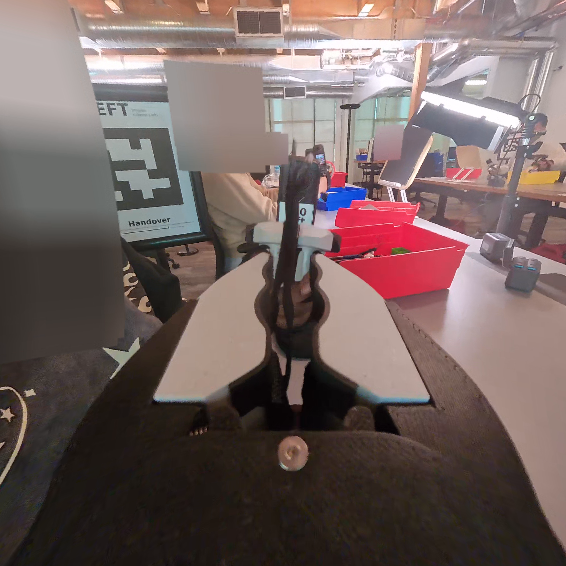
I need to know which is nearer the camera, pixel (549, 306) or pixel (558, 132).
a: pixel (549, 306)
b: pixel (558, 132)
a: pixel (549, 306)
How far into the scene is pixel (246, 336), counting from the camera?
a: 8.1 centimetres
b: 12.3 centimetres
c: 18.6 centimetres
a: 8.1 centimetres
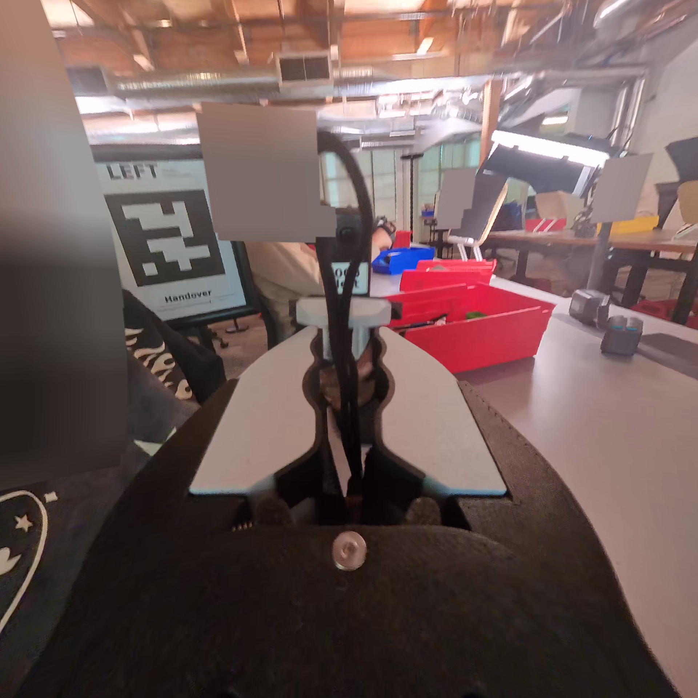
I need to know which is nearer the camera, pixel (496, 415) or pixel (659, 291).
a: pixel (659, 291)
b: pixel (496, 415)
b: pixel (496, 415)
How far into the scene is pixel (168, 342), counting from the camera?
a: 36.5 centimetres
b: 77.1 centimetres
a: 36.5 centimetres
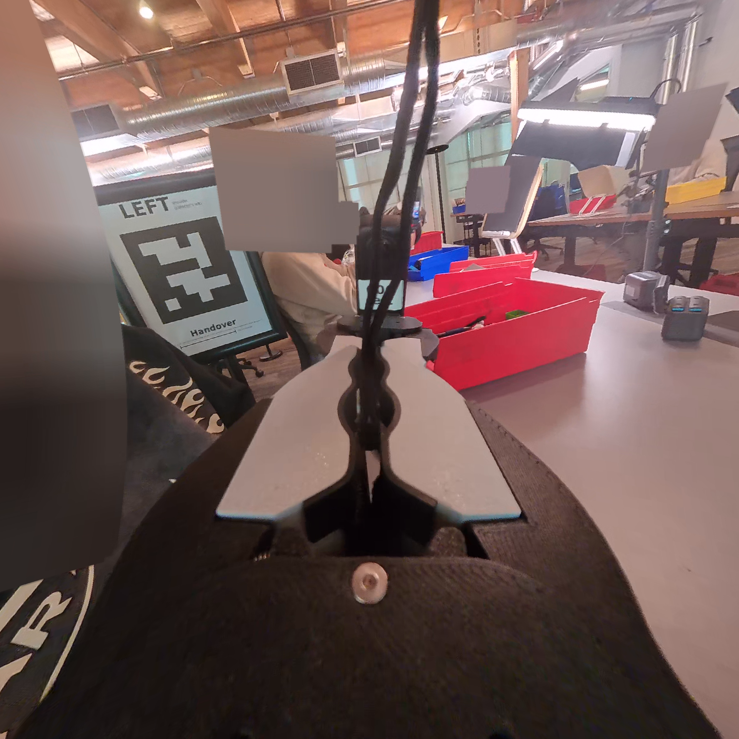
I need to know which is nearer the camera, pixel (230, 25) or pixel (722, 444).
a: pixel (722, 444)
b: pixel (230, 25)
a: pixel (722, 444)
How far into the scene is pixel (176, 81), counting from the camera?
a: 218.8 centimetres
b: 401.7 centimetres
b: 401.7 centimetres
